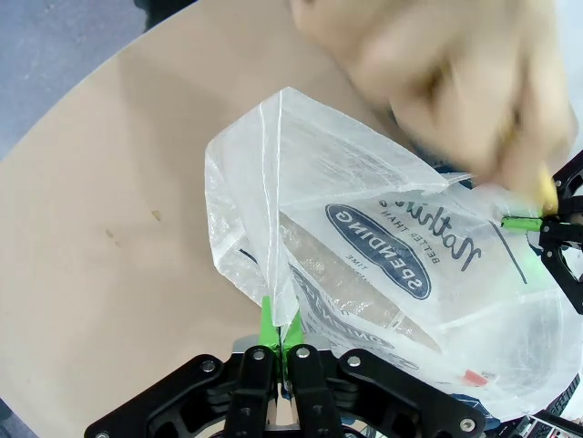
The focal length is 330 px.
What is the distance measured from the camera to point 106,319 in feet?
1.09

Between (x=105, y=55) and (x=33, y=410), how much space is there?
1.30 meters

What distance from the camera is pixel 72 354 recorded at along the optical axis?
0.32 metres

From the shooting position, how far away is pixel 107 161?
328mm

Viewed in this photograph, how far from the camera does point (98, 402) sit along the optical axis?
1.074 ft

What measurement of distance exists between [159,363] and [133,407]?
318 millimetres

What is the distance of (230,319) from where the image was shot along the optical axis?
0.37 m

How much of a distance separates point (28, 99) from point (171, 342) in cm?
134.6

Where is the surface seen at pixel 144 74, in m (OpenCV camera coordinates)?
(-0.171, -0.174, 0.333)

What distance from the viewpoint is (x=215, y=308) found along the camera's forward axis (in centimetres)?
36.3

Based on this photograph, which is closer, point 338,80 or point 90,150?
point 90,150

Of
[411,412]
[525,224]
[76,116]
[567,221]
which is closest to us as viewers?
[411,412]

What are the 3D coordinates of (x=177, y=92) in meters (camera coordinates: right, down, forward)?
(-0.131, -0.150, 0.344)

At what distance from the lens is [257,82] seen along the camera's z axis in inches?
14.40

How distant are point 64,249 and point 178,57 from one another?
26.1cm

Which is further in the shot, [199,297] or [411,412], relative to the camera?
[199,297]

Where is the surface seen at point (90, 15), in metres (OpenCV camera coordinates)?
(-0.884, -0.915, 1.055)

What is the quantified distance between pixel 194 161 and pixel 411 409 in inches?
13.05

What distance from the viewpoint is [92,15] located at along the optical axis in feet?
3.47

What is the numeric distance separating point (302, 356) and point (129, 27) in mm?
1496

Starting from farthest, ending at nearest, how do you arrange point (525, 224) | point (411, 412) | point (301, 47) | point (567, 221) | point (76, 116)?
point (301, 47)
point (76, 116)
point (525, 224)
point (567, 221)
point (411, 412)

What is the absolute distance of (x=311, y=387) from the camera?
0.283 ft

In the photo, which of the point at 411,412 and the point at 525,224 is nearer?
the point at 411,412
